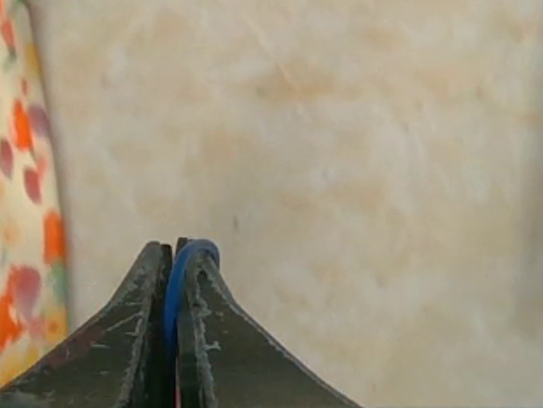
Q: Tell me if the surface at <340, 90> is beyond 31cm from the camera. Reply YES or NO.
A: YES
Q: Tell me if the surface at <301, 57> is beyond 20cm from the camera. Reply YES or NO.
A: YES
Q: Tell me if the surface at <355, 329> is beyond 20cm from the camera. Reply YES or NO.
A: YES
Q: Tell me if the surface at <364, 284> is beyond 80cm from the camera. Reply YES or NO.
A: NO
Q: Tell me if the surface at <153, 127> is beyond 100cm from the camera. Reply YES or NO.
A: NO
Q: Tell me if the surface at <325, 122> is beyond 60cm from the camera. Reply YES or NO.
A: NO
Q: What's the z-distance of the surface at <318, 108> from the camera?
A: 45.3cm
